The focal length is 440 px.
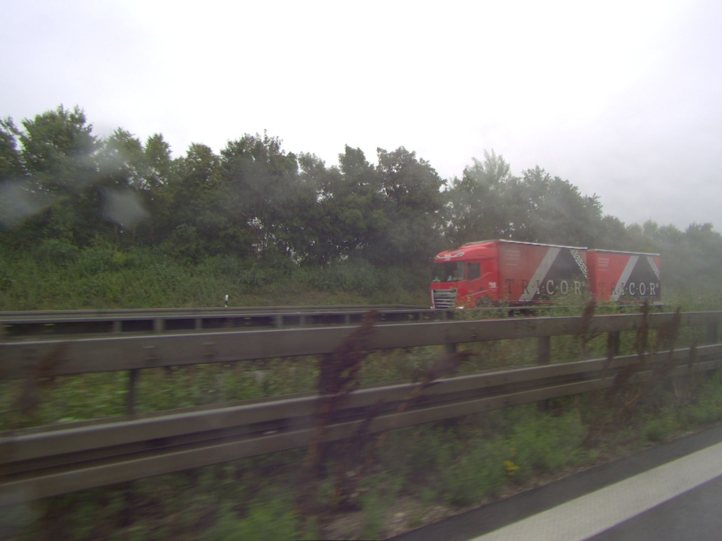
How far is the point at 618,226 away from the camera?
59393 mm

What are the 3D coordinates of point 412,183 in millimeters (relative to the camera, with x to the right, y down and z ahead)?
(4406, -7154, 38305)

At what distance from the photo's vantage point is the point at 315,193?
3146 centimetres

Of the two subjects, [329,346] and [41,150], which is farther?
[41,150]

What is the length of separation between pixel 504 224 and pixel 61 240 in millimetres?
39203

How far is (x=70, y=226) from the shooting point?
2606cm

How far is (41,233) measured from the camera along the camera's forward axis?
2507cm

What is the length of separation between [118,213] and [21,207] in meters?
4.91

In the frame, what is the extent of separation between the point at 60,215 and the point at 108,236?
2.69 metres

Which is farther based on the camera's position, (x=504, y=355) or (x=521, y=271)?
(x=521, y=271)

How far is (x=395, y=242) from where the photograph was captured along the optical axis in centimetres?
3539

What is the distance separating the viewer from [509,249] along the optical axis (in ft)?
77.6

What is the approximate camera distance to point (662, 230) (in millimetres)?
69578

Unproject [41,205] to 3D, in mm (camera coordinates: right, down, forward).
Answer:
(-18405, -3589, 24948)

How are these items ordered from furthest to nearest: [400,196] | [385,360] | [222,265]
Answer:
[400,196] → [222,265] → [385,360]

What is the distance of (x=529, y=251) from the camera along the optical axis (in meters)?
24.6

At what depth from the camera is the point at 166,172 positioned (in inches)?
1111

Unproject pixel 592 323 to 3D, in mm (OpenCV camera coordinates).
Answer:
(2260, 496, 4432)

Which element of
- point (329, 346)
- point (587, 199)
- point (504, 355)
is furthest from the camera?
point (587, 199)

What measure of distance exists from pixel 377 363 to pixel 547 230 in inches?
1758

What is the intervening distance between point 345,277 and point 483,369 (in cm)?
2750

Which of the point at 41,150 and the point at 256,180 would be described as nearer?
the point at 41,150

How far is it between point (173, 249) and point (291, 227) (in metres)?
8.07
